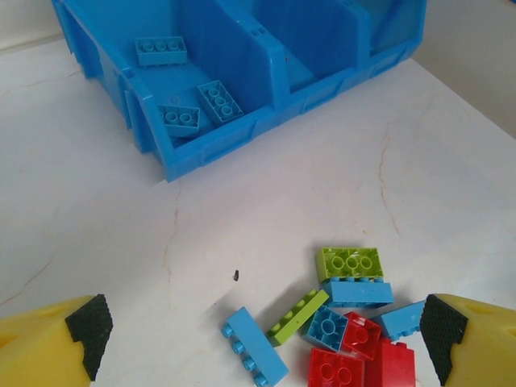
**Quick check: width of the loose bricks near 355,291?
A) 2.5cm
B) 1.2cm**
A

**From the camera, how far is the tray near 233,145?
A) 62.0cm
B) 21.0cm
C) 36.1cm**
C

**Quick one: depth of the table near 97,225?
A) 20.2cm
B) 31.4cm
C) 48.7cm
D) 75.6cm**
B

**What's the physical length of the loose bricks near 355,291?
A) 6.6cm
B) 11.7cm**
A

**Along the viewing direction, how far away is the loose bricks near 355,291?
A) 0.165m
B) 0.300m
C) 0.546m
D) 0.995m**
B

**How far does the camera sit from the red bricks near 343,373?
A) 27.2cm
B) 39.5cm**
A

